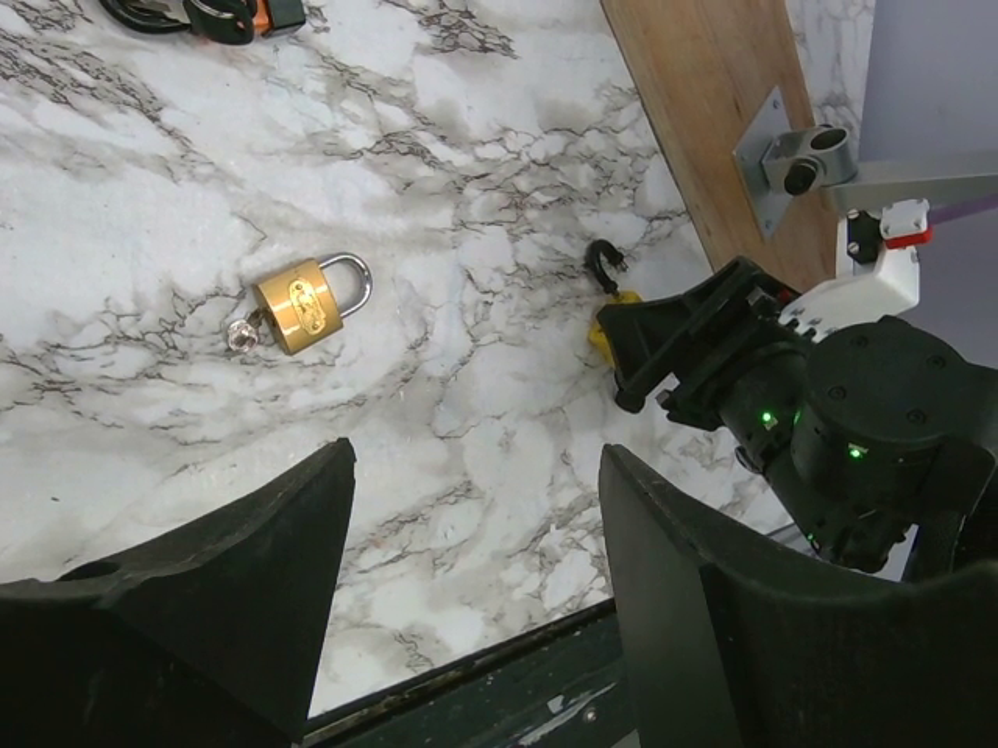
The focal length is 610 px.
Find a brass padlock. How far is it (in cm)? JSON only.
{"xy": [300, 310], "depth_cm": 27.9}
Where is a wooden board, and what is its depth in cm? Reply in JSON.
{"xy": [705, 58], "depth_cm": 47.2}
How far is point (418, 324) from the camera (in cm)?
34.0
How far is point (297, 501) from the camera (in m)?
0.105
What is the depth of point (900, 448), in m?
0.221
